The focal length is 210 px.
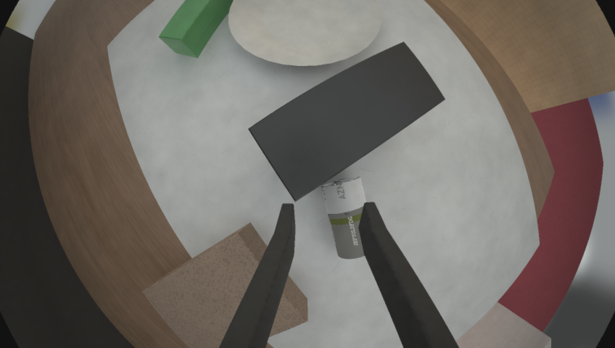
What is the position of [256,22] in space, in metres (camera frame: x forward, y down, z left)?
(0.174, -0.158, 0.053)

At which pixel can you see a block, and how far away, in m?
[194, 25], 0.147 m

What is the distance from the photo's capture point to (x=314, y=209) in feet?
0.601

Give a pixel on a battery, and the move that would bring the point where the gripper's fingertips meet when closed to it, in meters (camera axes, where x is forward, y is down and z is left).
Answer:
(345, 214), offset (0.041, 0.007, -0.017)

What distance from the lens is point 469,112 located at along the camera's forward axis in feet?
0.604

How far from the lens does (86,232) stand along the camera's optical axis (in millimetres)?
182

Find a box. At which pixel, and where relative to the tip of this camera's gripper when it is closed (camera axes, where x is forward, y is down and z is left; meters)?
(345, 118), offset (-0.011, -0.050, -0.008)

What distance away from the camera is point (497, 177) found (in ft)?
0.606

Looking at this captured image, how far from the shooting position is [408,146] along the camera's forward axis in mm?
184

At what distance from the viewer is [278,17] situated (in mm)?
178

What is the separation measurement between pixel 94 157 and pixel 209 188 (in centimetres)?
20.4

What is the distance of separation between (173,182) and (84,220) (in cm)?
21.2

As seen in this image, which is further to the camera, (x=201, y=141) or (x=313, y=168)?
(x=201, y=141)

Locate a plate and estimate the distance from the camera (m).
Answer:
(304,29), 0.178 m

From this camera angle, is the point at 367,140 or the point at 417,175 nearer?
the point at 367,140

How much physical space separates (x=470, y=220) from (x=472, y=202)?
20 millimetres

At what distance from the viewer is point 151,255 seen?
0.183 m

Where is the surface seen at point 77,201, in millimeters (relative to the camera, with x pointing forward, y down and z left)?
(181, 43, 356)

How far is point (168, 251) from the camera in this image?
7.20 inches

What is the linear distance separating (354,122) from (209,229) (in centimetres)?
16.5
